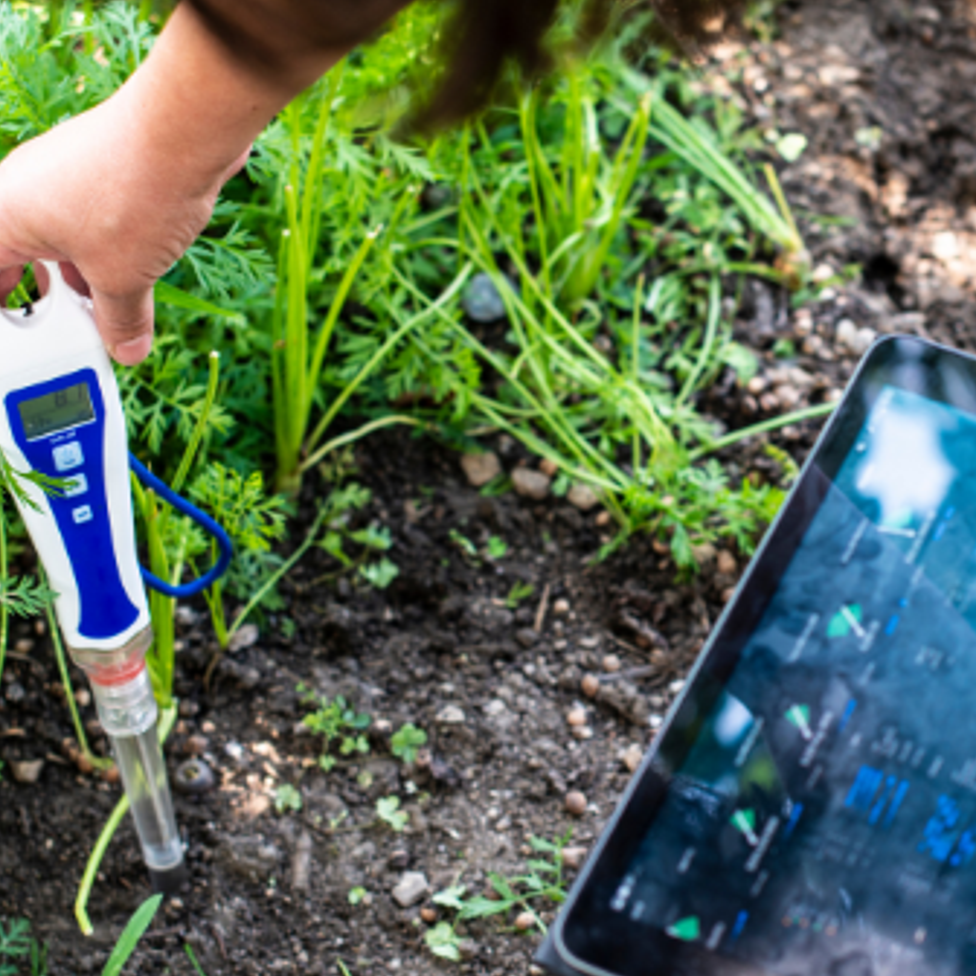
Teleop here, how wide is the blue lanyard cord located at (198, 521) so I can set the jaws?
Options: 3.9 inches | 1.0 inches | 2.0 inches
1.0 inches
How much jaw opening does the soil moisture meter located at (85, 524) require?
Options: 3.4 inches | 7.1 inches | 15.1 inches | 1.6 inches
1.6 inches
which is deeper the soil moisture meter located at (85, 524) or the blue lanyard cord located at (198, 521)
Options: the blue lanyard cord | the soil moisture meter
the blue lanyard cord
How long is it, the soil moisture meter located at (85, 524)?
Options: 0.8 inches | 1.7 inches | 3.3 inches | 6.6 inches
6.6 inches
